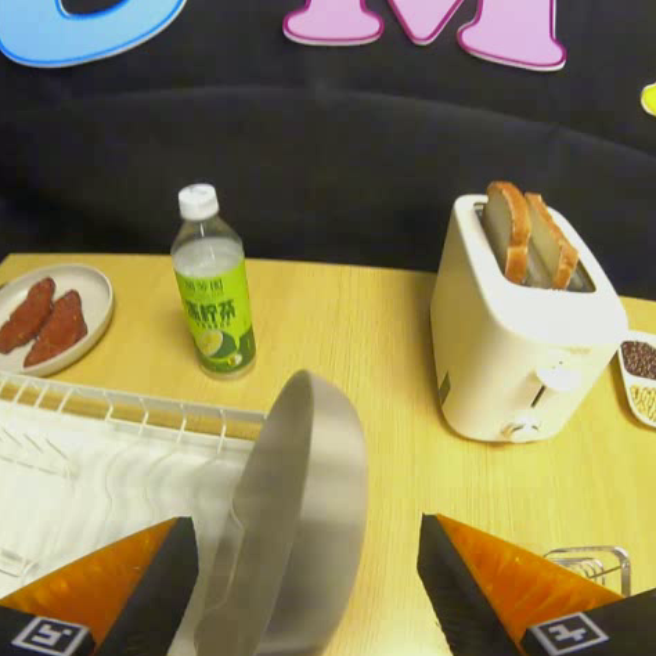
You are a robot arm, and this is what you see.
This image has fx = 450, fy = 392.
[request] Give me the width of the green-labelled bottle, please.
(A) 5.7 centimetres (B) 2.7 centimetres (C) 12.3 centimetres (D) 26.4 centimetres
[reply] A
[request] Distance of the green-labelled bottle from the lens?
(A) 21.0 centimetres (B) 35.2 centimetres (C) 12.5 centimetres (D) 59.1 centimetres
[reply] B
[request] For this photo, is the white toaster or the wooden table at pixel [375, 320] closer to the camera?
(A) the white toaster (B) the wooden table
[reply] A
